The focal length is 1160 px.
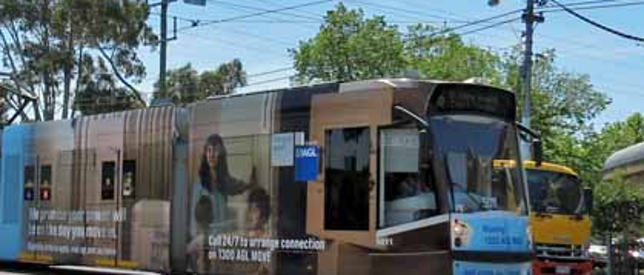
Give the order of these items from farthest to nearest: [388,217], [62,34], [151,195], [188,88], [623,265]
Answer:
[188,88] → [62,34] → [623,265] → [151,195] → [388,217]

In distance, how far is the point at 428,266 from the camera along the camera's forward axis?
54.8ft

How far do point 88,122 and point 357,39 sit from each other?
101 feet

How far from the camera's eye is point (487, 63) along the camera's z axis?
55.2 m

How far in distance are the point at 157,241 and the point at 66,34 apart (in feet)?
91.7

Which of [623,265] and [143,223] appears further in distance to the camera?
[623,265]

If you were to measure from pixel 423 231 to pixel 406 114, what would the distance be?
1706 mm

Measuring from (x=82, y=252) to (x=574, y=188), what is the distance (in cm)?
1014

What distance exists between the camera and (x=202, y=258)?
2050cm

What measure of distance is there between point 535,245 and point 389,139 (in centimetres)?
622

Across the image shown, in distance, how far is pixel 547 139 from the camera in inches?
2107

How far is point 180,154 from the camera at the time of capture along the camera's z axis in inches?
843

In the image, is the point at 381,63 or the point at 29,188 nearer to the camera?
the point at 29,188

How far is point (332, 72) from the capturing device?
177 feet

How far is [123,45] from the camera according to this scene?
48.5m

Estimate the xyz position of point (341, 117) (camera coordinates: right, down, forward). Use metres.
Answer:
(0.31, -0.31, 17.95)

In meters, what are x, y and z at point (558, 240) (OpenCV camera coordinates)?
(4.56, 1.99, 22.82)

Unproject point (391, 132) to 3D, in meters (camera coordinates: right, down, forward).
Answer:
(1.01, -0.07, 17.20)

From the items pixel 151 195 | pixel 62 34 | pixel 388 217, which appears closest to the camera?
pixel 388 217

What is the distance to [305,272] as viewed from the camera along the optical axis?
1832 cm

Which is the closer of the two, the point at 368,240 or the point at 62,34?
the point at 368,240

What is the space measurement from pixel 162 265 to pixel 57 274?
5088 millimetres

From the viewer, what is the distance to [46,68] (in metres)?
47.6
